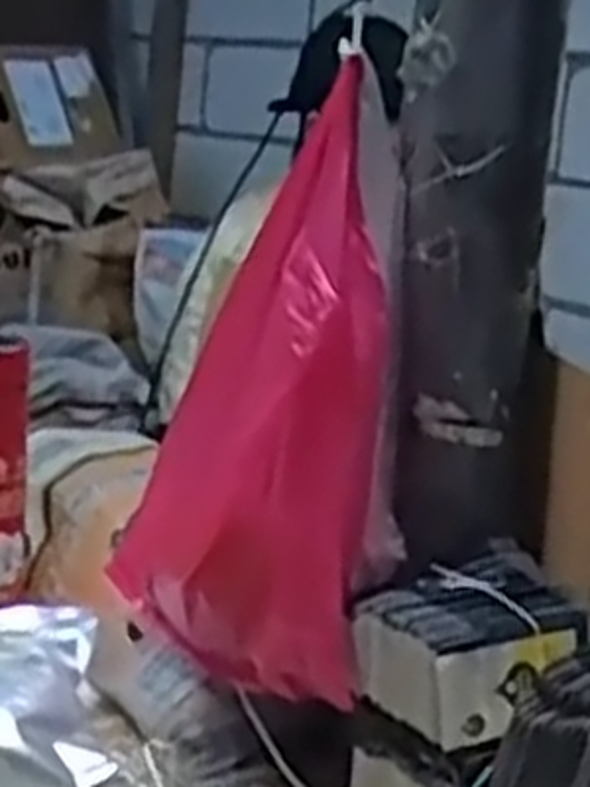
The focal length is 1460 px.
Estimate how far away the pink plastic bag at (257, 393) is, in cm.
82.5
